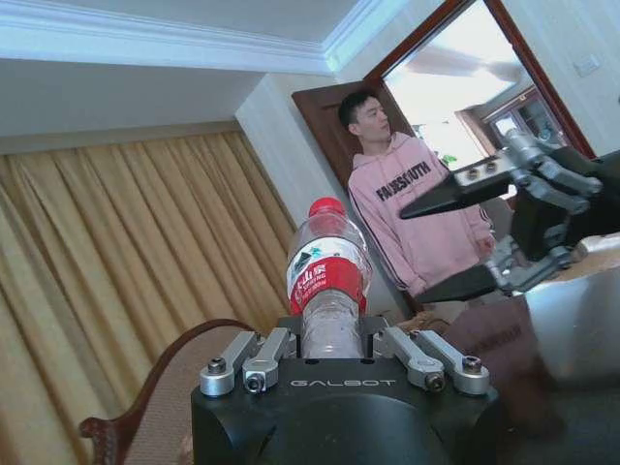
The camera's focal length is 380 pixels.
Between the surface at x=478, y=15 and the surface at x=326, y=58, which is nearer the lens? Answer in a sentence. Answer: The surface at x=478, y=15 is closer.
Tell me if the surface at x=354, y=62 is beyond 7 m from the camera. Answer: nope
Which one is less deep in the scene, the surface at x=179, y=111 or the surface at x=201, y=335? Tell me briefly. Answer: the surface at x=201, y=335
which one closer to camera, the surface at x=471, y=61 or the surface at x=97, y=65? Answer in a sentence. Answer: It looks like the surface at x=97, y=65 is nearer.
